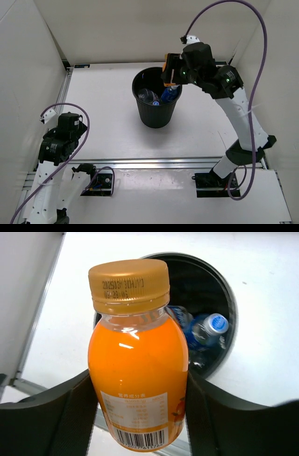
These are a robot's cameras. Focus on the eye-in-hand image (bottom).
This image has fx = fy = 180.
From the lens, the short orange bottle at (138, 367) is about 10 centimetres away.
